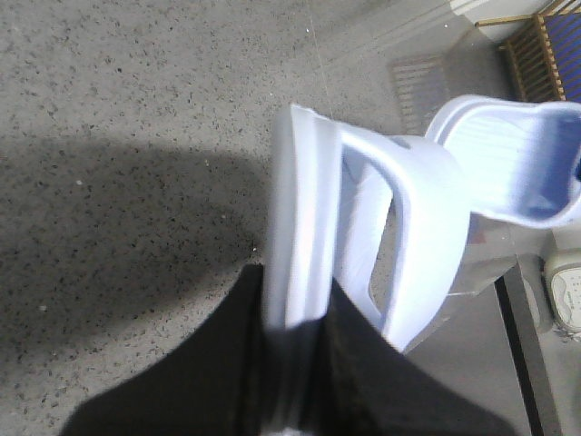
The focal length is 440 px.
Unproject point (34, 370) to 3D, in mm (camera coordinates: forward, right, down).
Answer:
(211, -121, 81)

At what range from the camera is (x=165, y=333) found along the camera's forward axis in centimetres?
26.9

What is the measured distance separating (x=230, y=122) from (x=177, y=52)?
6.5 cm

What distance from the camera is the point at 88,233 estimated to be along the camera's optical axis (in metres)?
0.25

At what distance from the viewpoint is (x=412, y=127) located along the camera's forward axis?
2.247 feet

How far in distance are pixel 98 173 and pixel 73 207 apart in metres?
0.03

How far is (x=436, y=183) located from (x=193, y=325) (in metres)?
0.18

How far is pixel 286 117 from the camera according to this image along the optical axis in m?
0.11

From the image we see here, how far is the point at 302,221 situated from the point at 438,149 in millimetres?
134

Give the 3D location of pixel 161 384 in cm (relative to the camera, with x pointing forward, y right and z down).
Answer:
(6.4, -1.9, 2.7)

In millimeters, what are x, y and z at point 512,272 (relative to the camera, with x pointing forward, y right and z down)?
(1021, 503, 171)

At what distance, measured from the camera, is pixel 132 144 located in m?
0.28

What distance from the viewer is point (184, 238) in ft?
0.97

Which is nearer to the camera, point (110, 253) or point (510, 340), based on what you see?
point (110, 253)

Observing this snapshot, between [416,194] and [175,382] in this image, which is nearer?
[175,382]

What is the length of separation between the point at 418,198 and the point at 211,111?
22.5cm

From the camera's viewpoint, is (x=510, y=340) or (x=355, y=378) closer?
(x=355, y=378)

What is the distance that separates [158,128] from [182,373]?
255 mm

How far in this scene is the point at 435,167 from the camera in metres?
0.19

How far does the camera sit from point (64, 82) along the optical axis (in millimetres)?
256

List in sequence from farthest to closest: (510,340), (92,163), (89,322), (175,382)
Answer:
(510,340) → (92,163) → (89,322) → (175,382)

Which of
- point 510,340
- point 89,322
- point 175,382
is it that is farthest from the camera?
point 510,340

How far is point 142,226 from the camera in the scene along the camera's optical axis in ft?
0.90
